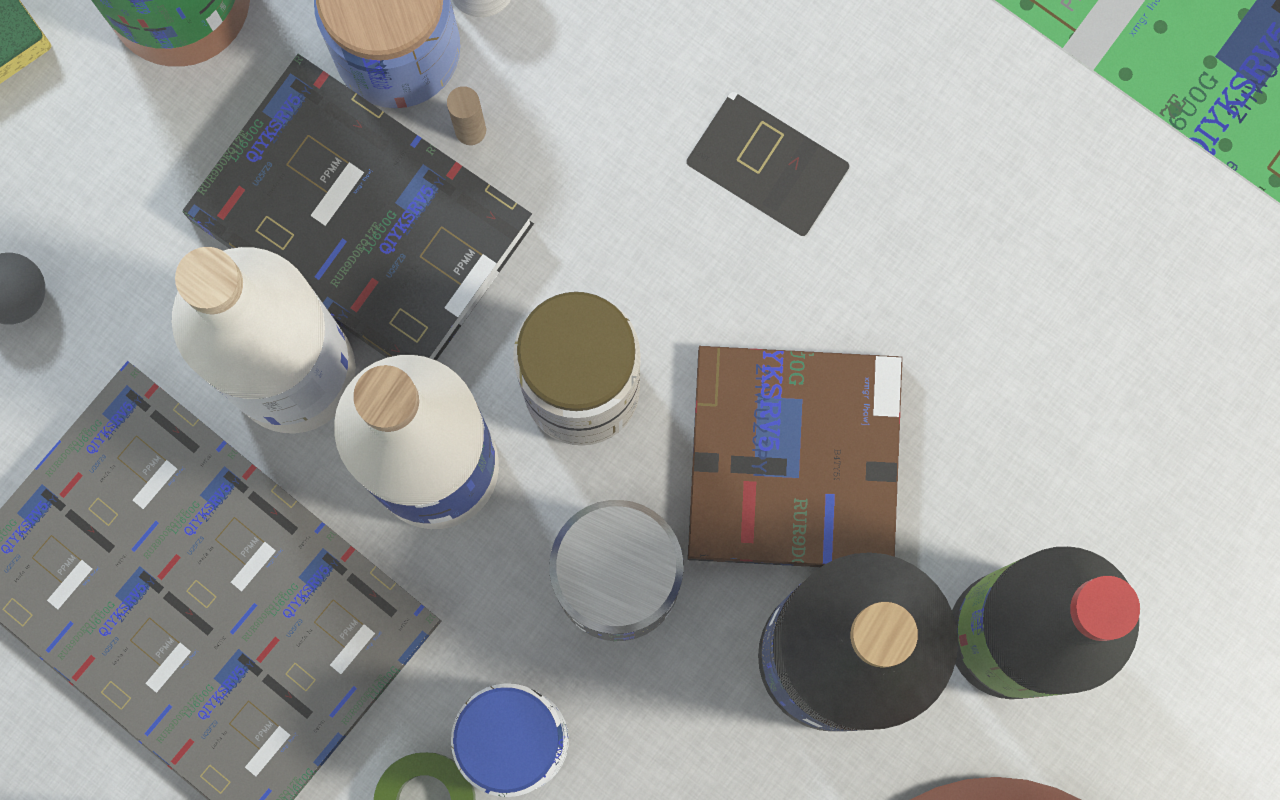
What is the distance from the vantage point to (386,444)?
1.238m

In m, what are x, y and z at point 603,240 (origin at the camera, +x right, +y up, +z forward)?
(-0.022, 0.096, 1.493)

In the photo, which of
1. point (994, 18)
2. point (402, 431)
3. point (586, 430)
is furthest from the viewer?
point (994, 18)

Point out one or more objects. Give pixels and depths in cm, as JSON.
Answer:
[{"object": "card", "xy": [767, 164], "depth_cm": 149.9}, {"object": "can", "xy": [616, 569], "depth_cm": 135.6}]

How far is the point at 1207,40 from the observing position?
7.959ft

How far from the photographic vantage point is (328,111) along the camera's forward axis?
1473 millimetres

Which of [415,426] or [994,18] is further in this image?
[994,18]

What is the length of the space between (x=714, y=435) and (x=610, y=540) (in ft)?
0.421

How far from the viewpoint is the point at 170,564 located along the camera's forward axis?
4.751 feet

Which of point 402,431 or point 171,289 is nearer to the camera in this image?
point 402,431

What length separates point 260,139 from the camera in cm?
147.1

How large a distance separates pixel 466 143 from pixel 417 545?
245 mm

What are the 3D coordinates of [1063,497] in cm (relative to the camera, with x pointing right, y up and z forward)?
(25.3, -5.8, 147.3)

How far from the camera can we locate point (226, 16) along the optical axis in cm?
147.0

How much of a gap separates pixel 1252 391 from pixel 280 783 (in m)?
0.621

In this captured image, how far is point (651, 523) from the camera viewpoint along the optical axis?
136.0cm

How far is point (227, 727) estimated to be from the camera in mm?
1435

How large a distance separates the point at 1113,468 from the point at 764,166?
27.7cm
